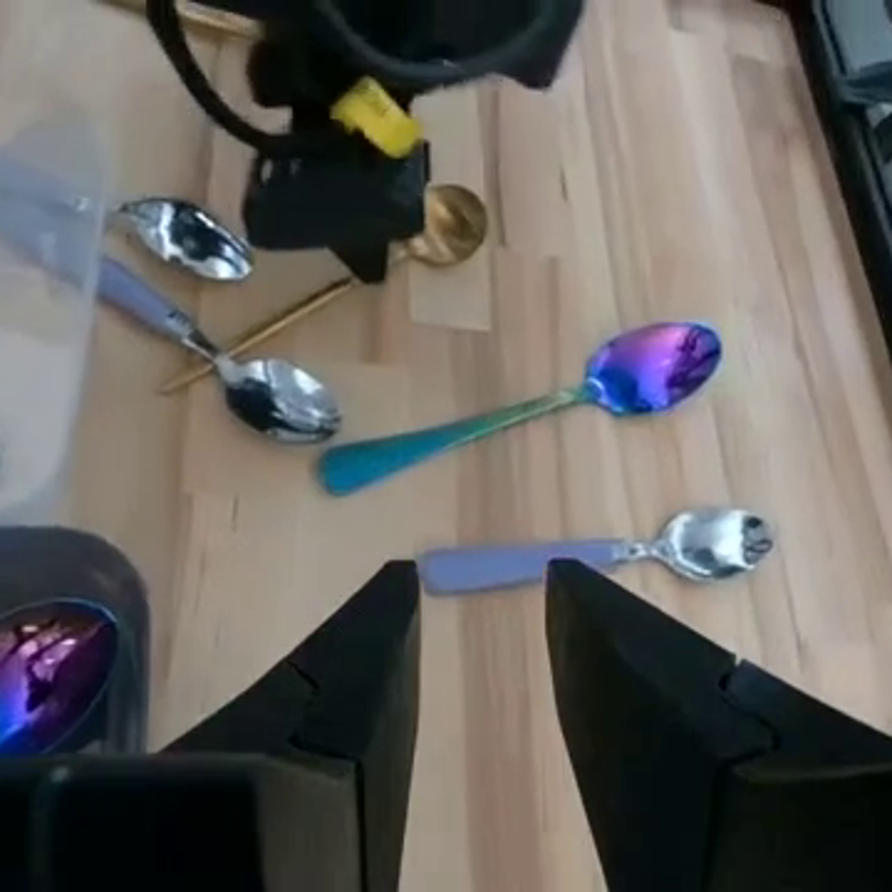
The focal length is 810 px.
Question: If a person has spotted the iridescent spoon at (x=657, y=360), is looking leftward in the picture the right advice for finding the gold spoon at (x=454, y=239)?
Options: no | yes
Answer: yes

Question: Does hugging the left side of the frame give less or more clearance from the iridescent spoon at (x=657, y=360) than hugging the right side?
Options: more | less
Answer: more

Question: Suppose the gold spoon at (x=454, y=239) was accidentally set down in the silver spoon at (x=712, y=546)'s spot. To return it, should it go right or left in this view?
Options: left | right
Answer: left

